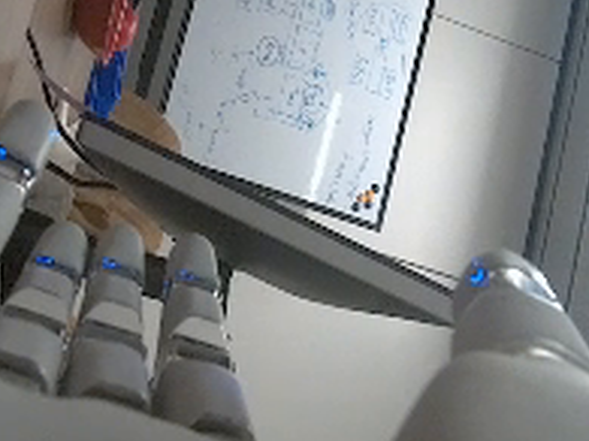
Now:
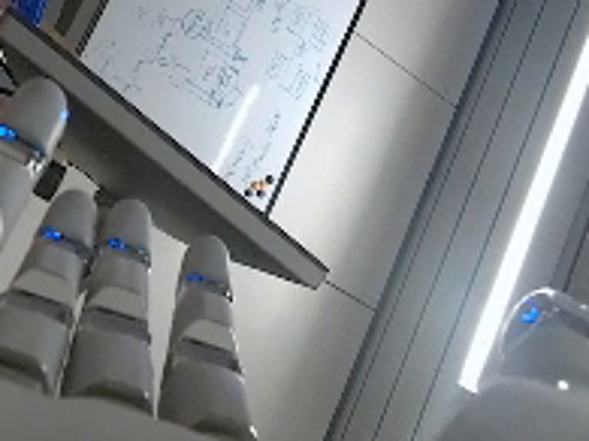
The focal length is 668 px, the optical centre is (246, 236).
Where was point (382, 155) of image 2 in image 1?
[488, 133]
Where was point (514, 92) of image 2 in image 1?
out of view
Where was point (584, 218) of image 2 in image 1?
out of view
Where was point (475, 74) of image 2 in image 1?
[574, 21]
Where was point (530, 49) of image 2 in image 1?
out of view
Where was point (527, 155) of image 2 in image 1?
out of view
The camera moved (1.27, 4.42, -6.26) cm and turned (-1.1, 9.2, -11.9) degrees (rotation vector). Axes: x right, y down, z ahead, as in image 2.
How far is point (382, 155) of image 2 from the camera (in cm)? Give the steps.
Same point in image 1: (488, 133)
Lens distortion: small, but non-square pixels can throw off triangulation
Depth by eye ≈ 264.9 cm
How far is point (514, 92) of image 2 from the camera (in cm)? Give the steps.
Same point in image 1: out of view, so can't triangulate
Depth by eye ≈ 252.1 cm
